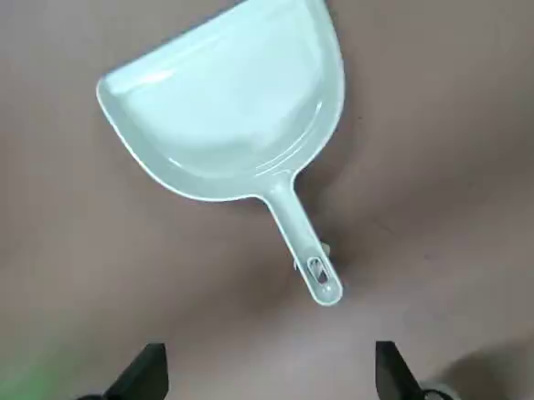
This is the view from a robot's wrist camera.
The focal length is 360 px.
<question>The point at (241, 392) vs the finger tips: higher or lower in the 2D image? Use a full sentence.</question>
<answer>The point at (241, 392) is lower in the 2D image.</answer>
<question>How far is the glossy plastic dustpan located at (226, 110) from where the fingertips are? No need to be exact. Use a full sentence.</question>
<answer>The Euclidean distance from the gripper fingertips to the glossy plastic dustpan located at (226, 110) is 284 millimetres.</answer>
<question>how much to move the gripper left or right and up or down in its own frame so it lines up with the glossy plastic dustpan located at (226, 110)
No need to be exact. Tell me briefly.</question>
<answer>Go 64 millimetres left and 145 millimetres up.</answer>
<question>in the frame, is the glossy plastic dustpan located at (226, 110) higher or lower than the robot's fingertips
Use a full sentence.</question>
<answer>In the frame, the glossy plastic dustpan located at (226, 110) appears higher than the robot's fingertips.</answer>
